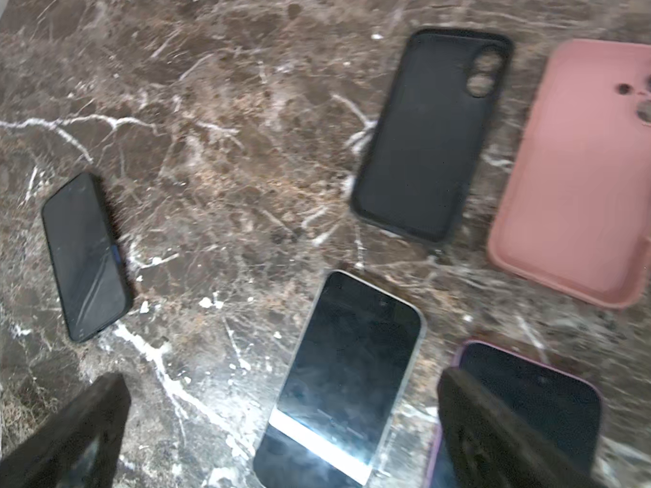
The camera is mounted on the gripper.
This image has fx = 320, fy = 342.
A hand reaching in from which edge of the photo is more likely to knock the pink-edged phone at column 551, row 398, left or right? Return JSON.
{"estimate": "right"}
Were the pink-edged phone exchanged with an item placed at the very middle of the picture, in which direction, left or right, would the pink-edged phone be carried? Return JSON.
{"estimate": "left"}
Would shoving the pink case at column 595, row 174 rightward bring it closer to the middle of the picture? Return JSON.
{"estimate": "no"}
